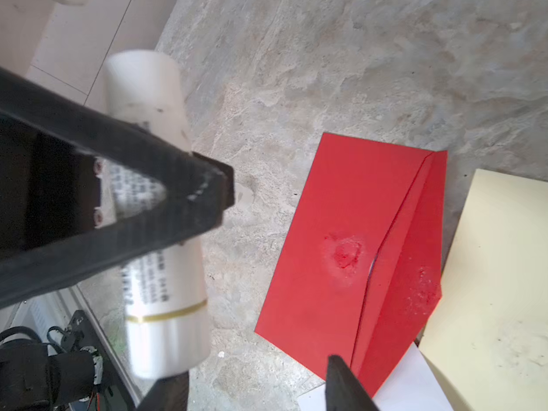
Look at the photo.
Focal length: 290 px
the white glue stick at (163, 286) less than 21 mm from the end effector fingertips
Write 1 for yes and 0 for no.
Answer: 0
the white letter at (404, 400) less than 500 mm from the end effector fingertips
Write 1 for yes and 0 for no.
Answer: 1
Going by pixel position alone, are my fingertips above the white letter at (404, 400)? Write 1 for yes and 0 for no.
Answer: 1
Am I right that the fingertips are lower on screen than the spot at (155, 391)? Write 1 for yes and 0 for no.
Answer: 0
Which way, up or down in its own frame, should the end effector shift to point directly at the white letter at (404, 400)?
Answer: down
